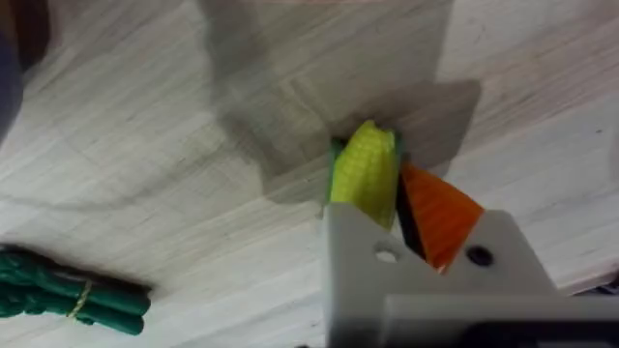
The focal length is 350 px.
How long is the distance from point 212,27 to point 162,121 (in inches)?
1.80

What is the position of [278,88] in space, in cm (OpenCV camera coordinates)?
(-1.2, -3.8, 15.0)

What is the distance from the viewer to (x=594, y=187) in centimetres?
21.9

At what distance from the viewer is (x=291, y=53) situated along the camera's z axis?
0.467 ft

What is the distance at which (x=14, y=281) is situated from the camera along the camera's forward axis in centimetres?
18.4

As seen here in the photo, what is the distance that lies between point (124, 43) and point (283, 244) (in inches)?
5.12

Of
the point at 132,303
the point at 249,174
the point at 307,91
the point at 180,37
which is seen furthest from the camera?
the point at 132,303

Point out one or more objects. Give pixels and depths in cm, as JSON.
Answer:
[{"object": "yellow ribbed toy corn", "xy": [366, 174], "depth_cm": 17.0}]

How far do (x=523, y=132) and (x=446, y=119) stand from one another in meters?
0.047

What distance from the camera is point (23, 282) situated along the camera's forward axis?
0.608 ft

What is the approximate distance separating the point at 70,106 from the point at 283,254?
13.3 cm

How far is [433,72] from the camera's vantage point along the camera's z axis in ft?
0.513

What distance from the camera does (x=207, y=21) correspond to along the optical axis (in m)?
0.131

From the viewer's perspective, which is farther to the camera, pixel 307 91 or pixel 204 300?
pixel 204 300

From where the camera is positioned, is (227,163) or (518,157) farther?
(518,157)

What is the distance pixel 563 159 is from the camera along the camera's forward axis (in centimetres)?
20.1

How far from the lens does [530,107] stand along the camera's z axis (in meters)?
0.176

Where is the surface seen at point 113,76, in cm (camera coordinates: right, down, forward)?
(-7.5, -3.9, 13.8)
